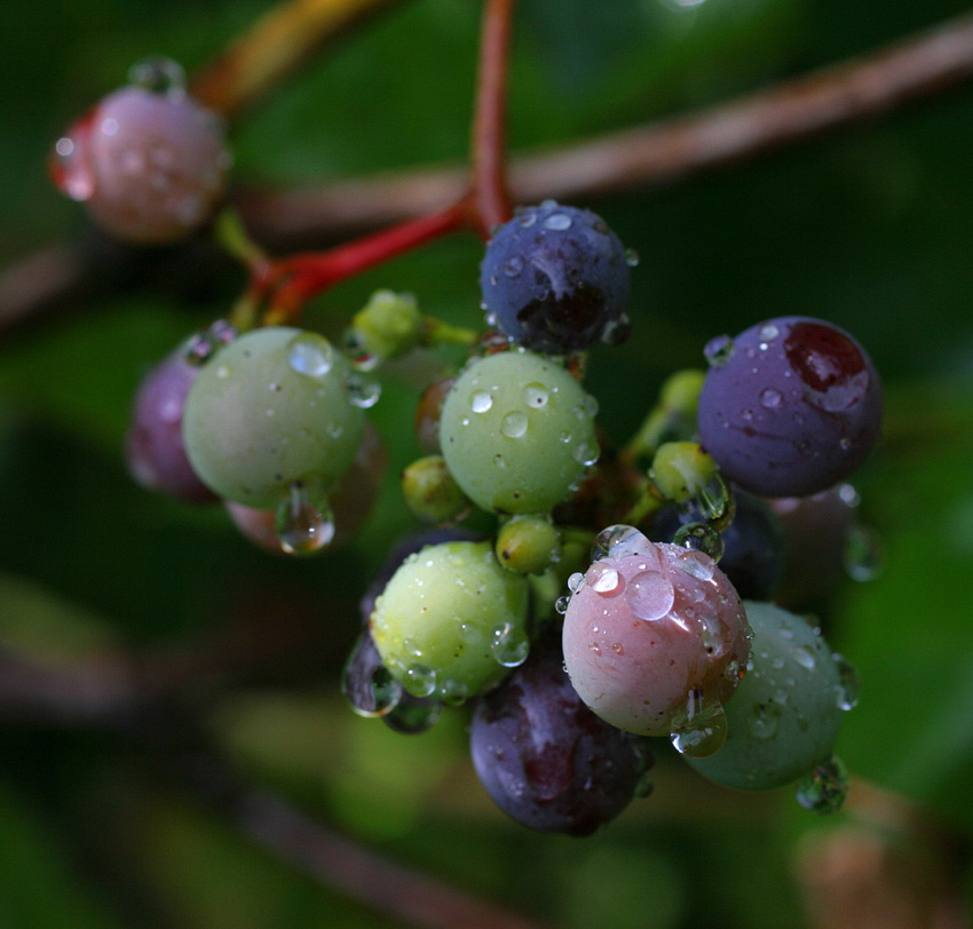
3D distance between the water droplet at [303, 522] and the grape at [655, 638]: 28mm.
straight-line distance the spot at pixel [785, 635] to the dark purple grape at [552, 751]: 16mm.
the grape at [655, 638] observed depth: 88mm.
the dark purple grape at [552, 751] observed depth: 98mm.
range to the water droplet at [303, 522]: 105mm.
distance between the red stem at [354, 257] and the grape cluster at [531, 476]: 30mm.
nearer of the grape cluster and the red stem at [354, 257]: The grape cluster.
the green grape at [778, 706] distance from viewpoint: 97mm.
